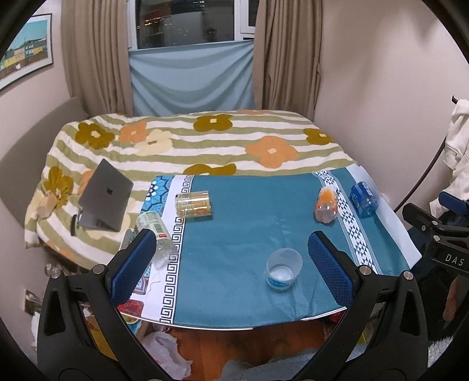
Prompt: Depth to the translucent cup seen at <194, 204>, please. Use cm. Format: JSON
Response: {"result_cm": 39}

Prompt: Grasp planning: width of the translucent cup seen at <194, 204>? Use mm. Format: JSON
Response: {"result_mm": 80}

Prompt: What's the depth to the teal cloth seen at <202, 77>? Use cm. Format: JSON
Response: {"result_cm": 136}

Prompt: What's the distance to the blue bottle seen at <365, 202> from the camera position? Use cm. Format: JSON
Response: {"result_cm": 39}

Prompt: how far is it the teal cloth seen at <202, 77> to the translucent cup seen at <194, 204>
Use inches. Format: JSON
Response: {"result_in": 54}

